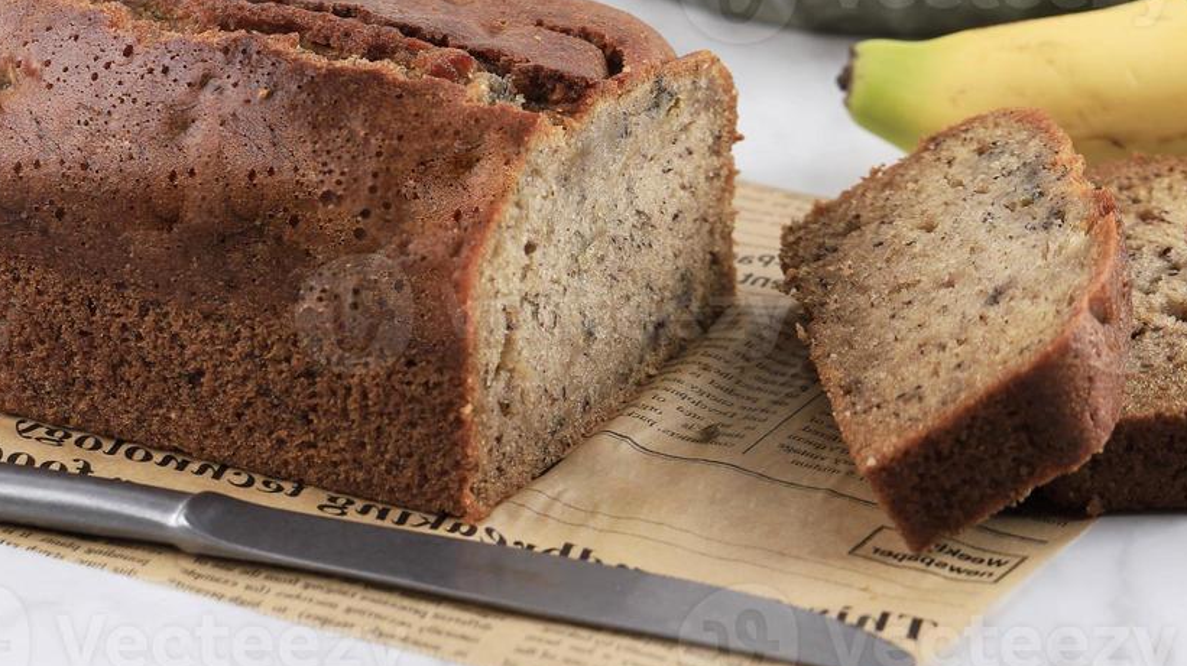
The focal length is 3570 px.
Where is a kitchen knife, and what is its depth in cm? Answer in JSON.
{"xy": [242, 536], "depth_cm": 58.5}
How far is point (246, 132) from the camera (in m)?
0.608
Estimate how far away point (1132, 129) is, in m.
0.694
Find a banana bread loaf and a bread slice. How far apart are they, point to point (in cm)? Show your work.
Banana bread loaf: at (237, 208), depth ≈ 60.4 cm
Bread slice: at (965, 319), depth ≈ 60.7 cm
Offset across the image ≈ 12.5 cm
Depth offset = 60.7 − 60.4 = 0.3 cm
Distance = √(offset across the image² + depth offset²) = √(12.5² + 0.3²) = 12.5 cm
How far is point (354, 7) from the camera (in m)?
0.635
